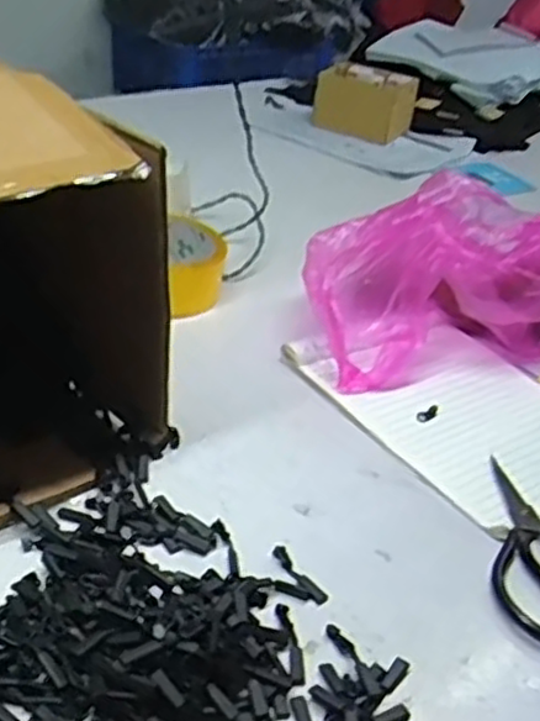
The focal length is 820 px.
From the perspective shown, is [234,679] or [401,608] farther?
[401,608]

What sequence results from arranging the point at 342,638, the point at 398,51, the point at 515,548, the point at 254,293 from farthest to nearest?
the point at 398,51
the point at 254,293
the point at 515,548
the point at 342,638

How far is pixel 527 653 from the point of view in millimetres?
505

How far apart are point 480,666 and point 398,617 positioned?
0.189 feet

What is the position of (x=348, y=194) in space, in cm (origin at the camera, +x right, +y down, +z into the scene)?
(11.6, -24.4, 125.4)

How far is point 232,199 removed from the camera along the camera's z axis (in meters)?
0.98

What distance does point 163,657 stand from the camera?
44.4cm

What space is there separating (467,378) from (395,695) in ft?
1.20

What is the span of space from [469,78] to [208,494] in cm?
109.0

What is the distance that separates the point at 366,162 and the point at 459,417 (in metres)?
0.64

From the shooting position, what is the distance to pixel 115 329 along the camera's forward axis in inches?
24.48

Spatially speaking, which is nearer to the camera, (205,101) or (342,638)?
(342,638)

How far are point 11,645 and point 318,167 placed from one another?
3.104ft

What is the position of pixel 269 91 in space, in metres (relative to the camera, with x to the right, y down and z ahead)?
(-0.002, -0.476, 1.522)

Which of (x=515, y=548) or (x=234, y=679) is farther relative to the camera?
(x=515, y=548)

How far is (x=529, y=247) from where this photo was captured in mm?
771

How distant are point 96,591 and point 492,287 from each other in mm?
444

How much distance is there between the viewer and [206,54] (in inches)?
100.50

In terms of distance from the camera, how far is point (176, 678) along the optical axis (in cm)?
43.9

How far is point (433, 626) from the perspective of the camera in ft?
1.70

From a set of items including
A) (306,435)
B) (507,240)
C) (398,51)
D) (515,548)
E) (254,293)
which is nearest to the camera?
(515,548)

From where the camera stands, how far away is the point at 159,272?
558 millimetres

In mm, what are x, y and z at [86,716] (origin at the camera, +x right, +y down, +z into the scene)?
(-101, 196, 434)
